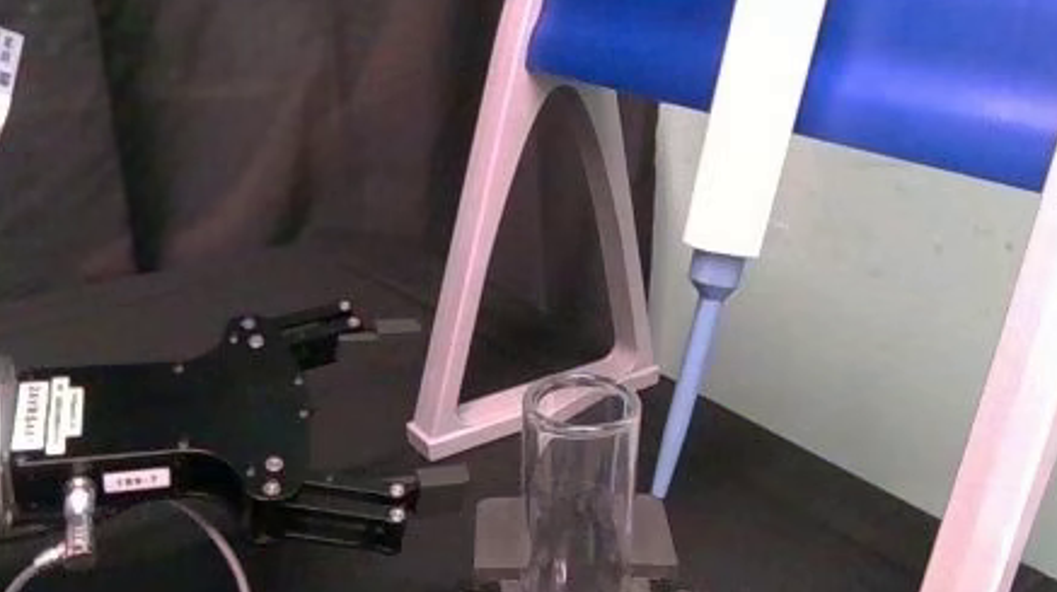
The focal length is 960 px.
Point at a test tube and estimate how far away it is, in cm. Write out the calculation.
Position in the image: (572, 556)
Edge pixels: (530, 548), (630, 548)
Span in pixels = 630 − 530 = 100 px
Real span ≈ 1.5 cm
Depth = focal length × real span ÷ span in pixels = 960 × 1.5 ÷ 100 = 14.4 cm
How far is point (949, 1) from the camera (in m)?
0.300
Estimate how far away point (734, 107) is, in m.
0.326
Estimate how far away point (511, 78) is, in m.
0.474
